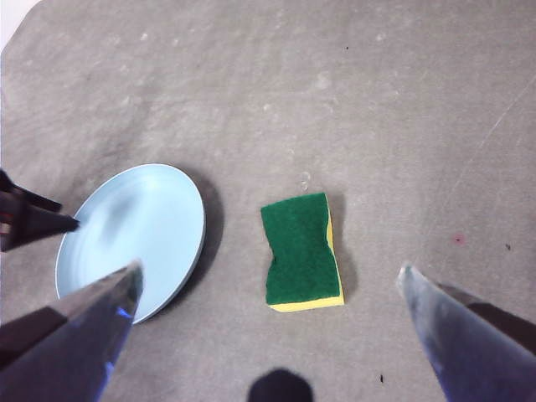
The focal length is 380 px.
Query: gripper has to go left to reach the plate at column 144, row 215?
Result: yes
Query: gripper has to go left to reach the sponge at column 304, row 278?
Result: no
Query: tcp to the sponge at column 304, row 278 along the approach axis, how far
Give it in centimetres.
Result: For the fingertips to be even with the sponge at column 304, row 278, the arm must advance 16.5 centimetres.
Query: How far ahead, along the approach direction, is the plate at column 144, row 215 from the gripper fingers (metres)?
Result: The approach-axis offset between the TCP and the plate at column 144, row 215 is 0.300 metres.
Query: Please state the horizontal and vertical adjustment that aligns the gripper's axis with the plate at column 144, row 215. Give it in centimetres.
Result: To center the plate at column 144, row 215 on the tool axis, the gripper moves 15.5 centimetres to the left and 10.9 centimetres down.
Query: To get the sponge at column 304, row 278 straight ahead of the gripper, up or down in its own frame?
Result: For pointing at the sponge at column 304, row 278, the required vertical shift in the gripper's frame is down.
